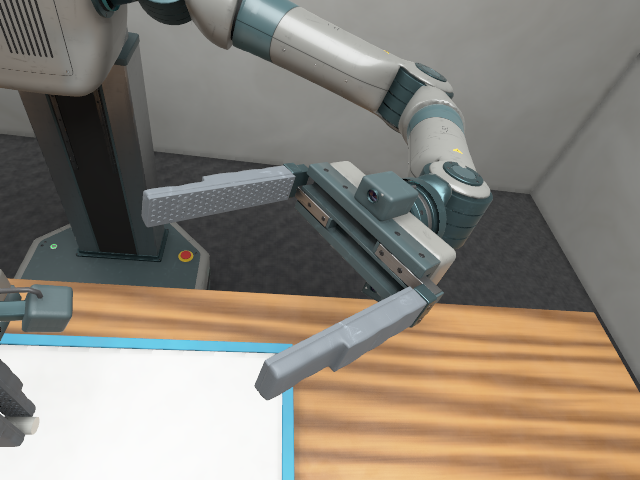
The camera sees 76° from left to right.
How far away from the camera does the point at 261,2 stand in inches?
23.61

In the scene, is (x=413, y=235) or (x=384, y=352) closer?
(x=413, y=235)

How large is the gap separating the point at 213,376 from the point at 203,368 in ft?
0.070

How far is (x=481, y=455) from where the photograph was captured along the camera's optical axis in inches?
25.97

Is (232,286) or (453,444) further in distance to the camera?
(232,286)

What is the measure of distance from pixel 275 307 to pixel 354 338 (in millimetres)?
561

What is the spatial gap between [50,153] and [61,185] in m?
0.106

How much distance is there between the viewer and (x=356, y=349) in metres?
0.225

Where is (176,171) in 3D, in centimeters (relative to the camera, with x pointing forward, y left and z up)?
(199.7, 70.3, 33.6)

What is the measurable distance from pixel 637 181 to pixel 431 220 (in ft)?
6.365

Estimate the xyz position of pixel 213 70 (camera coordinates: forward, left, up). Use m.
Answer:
(1.763, 0.461, 0.733)

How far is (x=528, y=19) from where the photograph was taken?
1675 millimetres

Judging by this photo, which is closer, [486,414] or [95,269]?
[486,414]

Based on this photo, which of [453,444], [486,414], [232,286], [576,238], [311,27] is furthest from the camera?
[576,238]

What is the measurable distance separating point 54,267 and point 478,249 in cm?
179.0

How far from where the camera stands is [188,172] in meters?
2.008

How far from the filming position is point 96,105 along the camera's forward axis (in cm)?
90.9

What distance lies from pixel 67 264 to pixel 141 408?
0.853 meters

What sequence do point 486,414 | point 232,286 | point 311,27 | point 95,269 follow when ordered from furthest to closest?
1. point 232,286
2. point 95,269
3. point 486,414
4. point 311,27

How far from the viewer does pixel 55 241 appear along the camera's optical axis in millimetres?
1304

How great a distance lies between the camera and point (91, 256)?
4.225 feet

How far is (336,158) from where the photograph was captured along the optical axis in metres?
2.159

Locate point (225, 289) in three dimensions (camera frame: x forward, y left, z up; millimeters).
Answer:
(1611, 374, -196)
